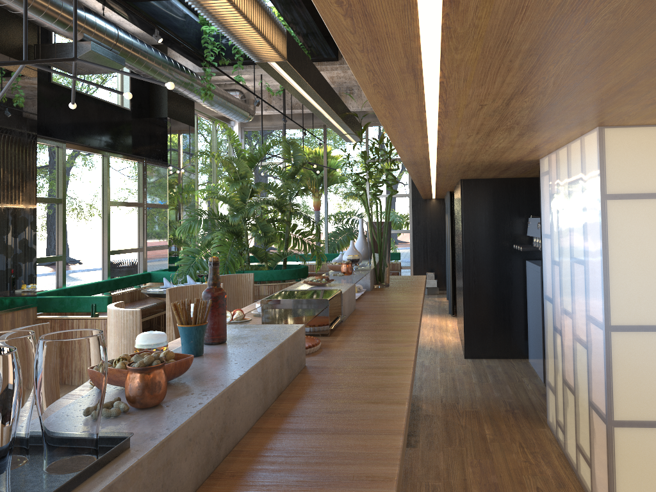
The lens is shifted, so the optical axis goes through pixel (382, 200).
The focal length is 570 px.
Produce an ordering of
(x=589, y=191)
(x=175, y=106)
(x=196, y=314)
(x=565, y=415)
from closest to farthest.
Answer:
1. (x=196, y=314)
2. (x=589, y=191)
3. (x=565, y=415)
4. (x=175, y=106)

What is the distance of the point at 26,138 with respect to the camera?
231 inches

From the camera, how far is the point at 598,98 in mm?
2158

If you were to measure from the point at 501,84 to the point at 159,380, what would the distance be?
1.36 meters

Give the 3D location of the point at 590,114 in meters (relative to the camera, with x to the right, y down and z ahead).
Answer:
(0.92, -0.38, 2.50)

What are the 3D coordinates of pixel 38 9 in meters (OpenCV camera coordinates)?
(-3.13, -1.73, 5.17)

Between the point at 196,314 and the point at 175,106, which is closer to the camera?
the point at 196,314

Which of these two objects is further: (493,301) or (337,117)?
(493,301)

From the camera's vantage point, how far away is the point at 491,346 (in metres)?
6.37

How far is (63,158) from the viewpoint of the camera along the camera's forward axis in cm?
702

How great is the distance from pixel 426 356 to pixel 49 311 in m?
4.09

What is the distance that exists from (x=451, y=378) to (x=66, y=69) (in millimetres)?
5367

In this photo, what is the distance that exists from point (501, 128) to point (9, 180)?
16.7 ft

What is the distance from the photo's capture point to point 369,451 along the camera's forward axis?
1.31 meters

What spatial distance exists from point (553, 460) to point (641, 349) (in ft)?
4.30

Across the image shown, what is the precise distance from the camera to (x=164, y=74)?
756 centimetres

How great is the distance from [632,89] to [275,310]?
1.67 meters

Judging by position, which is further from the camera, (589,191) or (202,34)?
(202,34)

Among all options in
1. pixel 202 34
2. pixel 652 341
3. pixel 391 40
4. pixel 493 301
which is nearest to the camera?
pixel 391 40

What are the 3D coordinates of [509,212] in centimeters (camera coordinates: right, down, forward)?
(143, 13, 640)

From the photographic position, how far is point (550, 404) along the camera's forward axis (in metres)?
4.21

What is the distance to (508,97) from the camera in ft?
6.90

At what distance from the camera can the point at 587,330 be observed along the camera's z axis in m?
3.13
